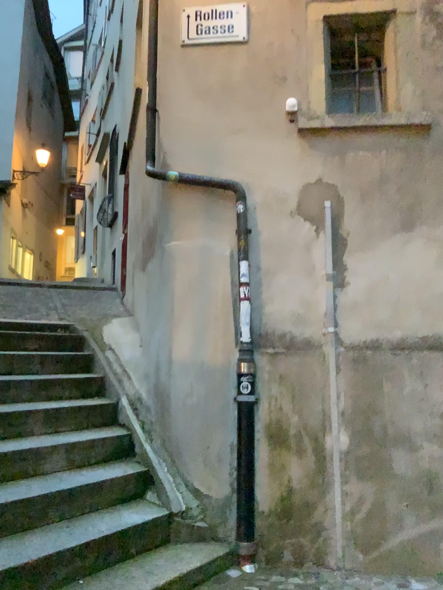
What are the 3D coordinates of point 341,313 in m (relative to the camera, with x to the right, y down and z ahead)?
(0.79, 0.16, 3.20)

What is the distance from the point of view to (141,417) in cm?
370

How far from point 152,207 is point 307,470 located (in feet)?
7.06

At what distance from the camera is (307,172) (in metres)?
3.45

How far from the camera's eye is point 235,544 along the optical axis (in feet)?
9.58

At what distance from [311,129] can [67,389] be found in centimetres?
274

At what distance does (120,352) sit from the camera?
435cm

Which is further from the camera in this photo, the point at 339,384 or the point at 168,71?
the point at 168,71

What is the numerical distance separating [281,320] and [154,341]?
940 mm

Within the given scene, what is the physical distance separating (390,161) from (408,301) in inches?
38.9

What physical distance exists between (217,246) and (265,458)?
4.68 feet

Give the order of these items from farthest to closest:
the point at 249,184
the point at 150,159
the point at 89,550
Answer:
the point at 150,159, the point at 249,184, the point at 89,550

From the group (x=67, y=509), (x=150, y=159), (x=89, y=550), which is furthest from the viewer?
(x=150, y=159)

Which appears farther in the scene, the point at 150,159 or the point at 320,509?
the point at 150,159

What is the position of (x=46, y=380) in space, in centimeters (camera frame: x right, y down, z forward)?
(-139, 73, 393)

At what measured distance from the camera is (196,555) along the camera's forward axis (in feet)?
8.95

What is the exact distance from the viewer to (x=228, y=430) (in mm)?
3074

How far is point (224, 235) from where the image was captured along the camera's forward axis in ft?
11.2

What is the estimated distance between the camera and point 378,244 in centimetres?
331

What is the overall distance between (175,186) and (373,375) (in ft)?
6.19

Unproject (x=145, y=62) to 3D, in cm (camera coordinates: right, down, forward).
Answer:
(-58, -176, 381)

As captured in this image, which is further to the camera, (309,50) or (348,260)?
(309,50)

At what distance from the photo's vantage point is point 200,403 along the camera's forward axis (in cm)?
319
